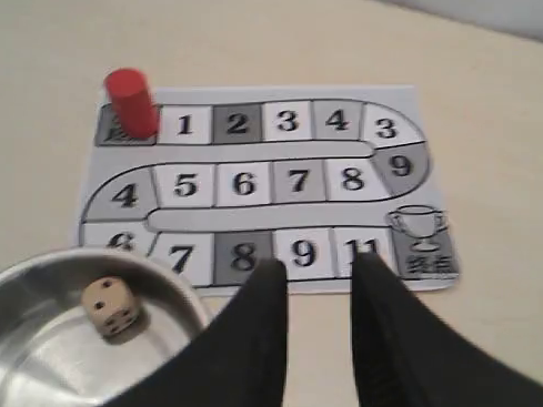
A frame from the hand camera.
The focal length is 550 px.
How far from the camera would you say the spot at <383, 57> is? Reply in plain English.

21.6 in, roughly.

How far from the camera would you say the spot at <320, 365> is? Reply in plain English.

14.9 in, roughly.

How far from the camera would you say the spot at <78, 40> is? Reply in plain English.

22.0 in, roughly.

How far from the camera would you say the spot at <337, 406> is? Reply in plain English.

14.4 in, roughly.

